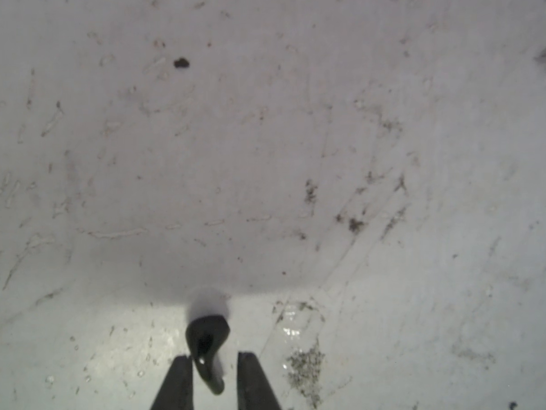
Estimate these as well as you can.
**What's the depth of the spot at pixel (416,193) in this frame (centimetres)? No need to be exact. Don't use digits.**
Thirteen centimetres.

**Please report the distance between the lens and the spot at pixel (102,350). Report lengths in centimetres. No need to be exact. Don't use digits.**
Eleven centimetres.

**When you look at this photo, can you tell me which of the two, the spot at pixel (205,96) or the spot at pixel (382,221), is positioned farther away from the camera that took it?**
The spot at pixel (382,221).

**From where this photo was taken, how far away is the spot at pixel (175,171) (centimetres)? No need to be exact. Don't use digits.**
Ten centimetres.

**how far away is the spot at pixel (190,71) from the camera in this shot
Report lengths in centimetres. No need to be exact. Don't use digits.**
Ten centimetres.

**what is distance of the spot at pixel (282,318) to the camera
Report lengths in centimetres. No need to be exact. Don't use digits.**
Twelve centimetres.

